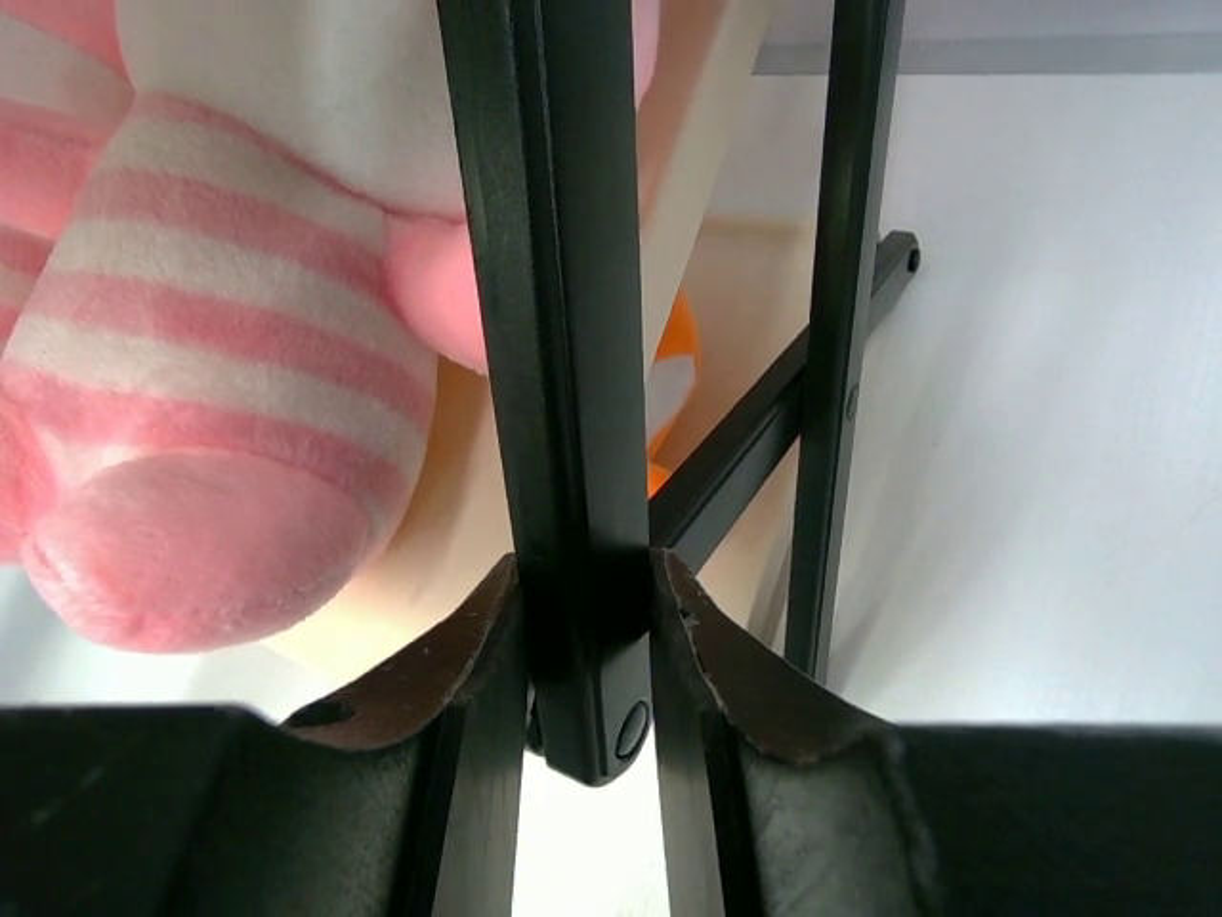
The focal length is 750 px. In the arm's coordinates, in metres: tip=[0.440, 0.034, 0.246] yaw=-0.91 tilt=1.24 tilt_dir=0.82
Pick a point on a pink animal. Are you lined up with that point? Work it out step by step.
Pink animal: pixel (218, 363)
Where the gripper would land if it went straight down: (592, 566)
Error right in the image ≈ -0.047 m
Error up in the image ≈ 0.029 m
Image right, in the arm's axes = (cos(yaw), sin(yaw)) = (cos(-0.91), sin(-0.91)) = (0.614, -0.790)
Image up, in the arm's axes = (-sin(yaw), cos(yaw)) = (0.790, 0.614)
Move = error right × image right + error up × image up = -0.047 × (0.614, -0.790) + 0.029 × (0.790, 0.614) = (-0.006, 0.055) m
New position = tip + move = (0.440, 0.034) + (-0.006, 0.055) = (0.434, 0.089) m
Distance to move = √((-0.006)² + 0.055²) = 0.055 m
Lined up (within 0.02 m)? 0.055 ≥ 0.02, so no
